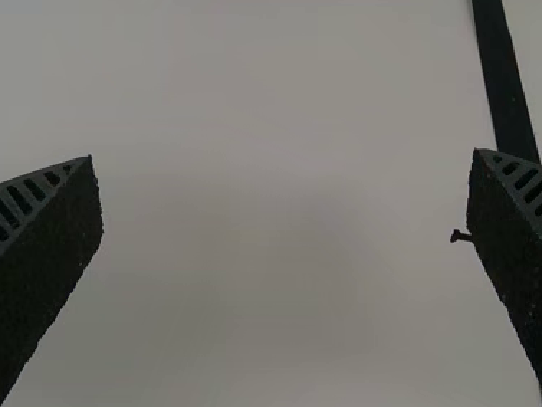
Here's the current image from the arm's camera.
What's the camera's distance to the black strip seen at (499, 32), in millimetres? Looks like 393 mm.
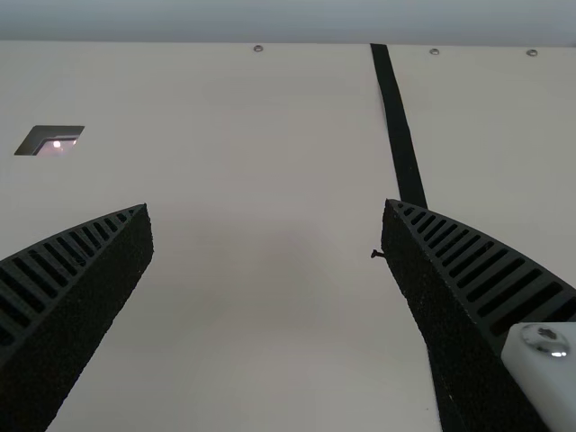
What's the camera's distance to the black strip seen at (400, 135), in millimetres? Looks like 402 mm.
